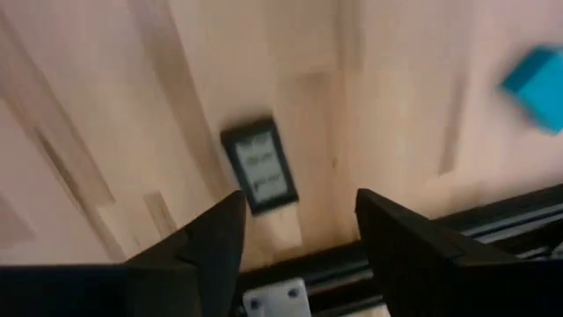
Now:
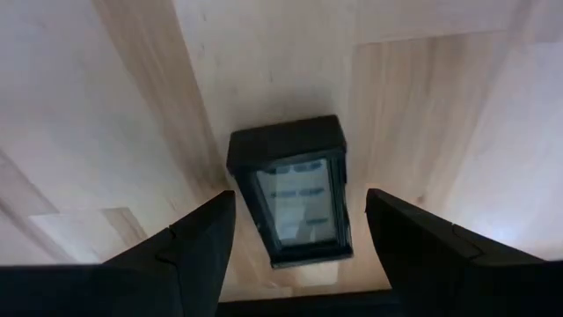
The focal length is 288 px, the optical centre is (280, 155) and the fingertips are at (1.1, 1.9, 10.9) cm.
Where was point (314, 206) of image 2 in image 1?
[269, 165]
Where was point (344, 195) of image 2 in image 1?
[284, 157]
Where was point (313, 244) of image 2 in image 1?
[274, 195]
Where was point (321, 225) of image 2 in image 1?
[276, 180]
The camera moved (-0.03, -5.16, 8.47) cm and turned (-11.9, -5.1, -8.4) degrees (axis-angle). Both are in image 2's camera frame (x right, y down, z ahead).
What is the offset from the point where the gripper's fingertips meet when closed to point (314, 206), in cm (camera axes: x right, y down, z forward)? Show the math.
In image 1: (269, 165)
Lens distortion: small
With the camera's turn undone = (269, 165) rotated by (11.9, 5.1, 8.4) degrees = (298, 105)
Shift in y = 105 − 206 = -101 px
Pixels from centre = 105 − 155 = -50 px
Depth = (focal length × move down − pixels from centre × move ahead) ÷ shift = (288 × (-5.16) − (-50) × 8.47) ÷ (-101) = (-1486.08 − (-423.5)) ÷ (-101) = -1062.58 ÷ (-101) = 10.5 cm
Right of the camera = (x − centre x) × depth ÷ focal length = (314 − 280) × 10.5 ÷ 288 = 1.2 cm
Down from the camera = (y − centre y) × depth ÷ focal length = (206 − 155) × 10.5 ÷ 288 = 1.9 cm
From the fingertips = (right, down, depth) − fingertips = (1.2, 1.9, 10.5) − (1.1, 1.9, 10.9) = (0.1, 0.0, -0.4) cm
Would closing now pinch that exact spot? yes
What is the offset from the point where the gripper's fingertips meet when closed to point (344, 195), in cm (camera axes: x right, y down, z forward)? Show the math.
In image 1: (284, 157)
Lens distortion: small
With the camera's turn undone = (284, 157) rotated by (11.9, 5.1, 8.4) degrees = (314, 99)
Shift in y = 99 − 195 = -96 px
Pixels from centre = 99 − 155 = -56 px
Depth = (focal length × move down − pixels from centre × move ahead) ÷ shift = (288 × (-5.16) − (-56) × 8.47) ÷ (-96) = (-1486.08 − (-474.32)) ÷ (-96) = -1011.76 ÷ (-96) = 10.5 cm
Right of the camera = (x − centre x) × depth ÷ focal length = (344 − 280) × 10.5 ÷ 288 = 2.3 cm
Down from the camera = (y − centre y) × depth ÷ focal length = (195 − 155) × 10.5 ÷ 288 = 1.5 cm
From the fingertips = (right, down, depth) − fingertips = (2.3, 1.5, 10.5) − (1.1, 1.9, 10.9) = (1.2, -0.4, -0.4) cm
Would closing now pinch that exact spot? yes
